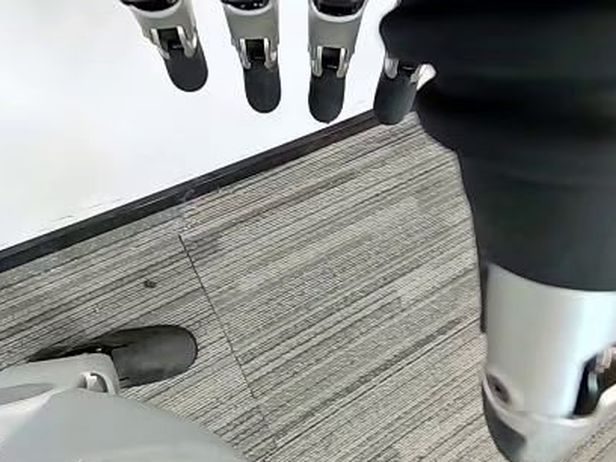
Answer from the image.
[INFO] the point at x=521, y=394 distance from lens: 3 in
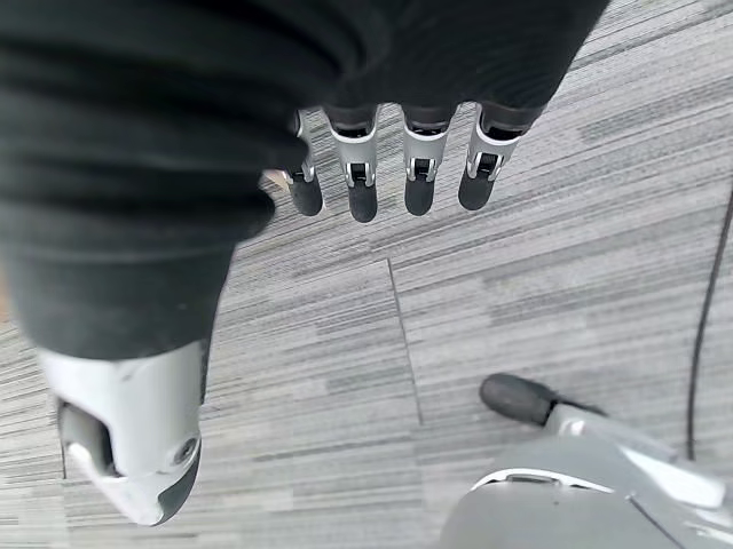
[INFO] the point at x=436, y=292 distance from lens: 23 in
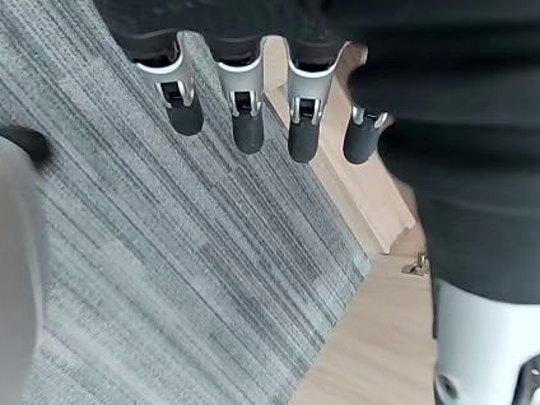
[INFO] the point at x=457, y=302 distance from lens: 3 in
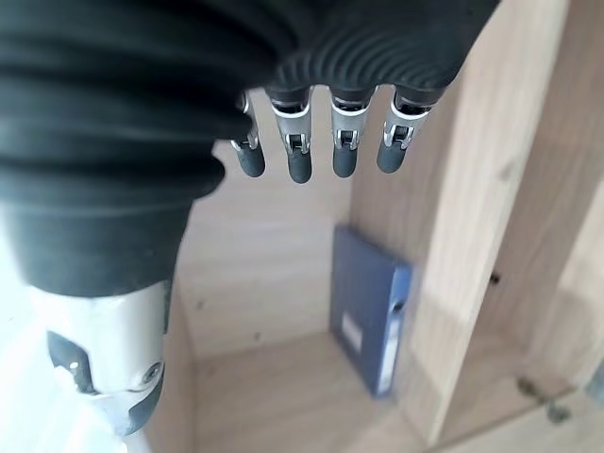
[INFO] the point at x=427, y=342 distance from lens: 17 in
